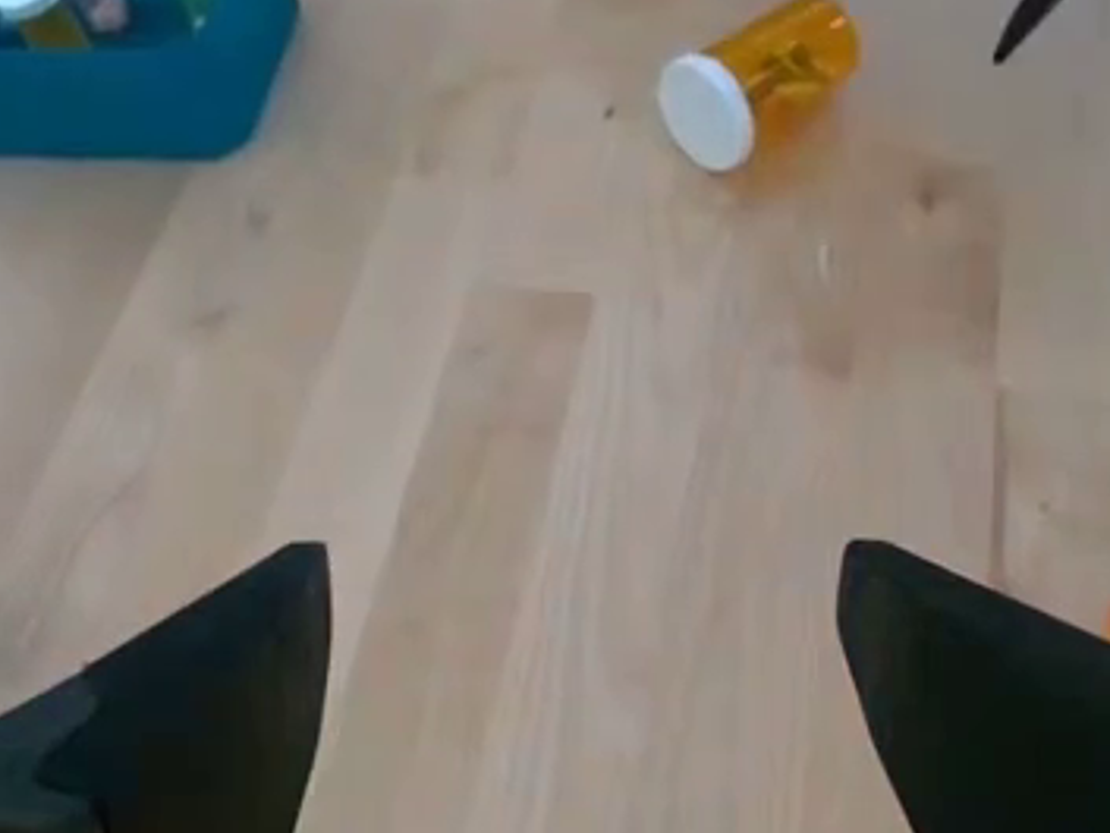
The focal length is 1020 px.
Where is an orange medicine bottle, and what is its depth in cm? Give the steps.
Location: (746, 89)
Edge pixels: (670, 131), (856, 33)
Size in pixels = √((856 − 670)² + (131 − 33)²) = 210 px
Real size ≈ 7.8 cm
Distance from the camera = focal length × real size / size in pixels = 1020 × 7.8 / 210 = 37.9 cm
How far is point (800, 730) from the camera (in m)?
0.293
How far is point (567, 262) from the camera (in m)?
0.388
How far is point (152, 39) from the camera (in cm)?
49.4
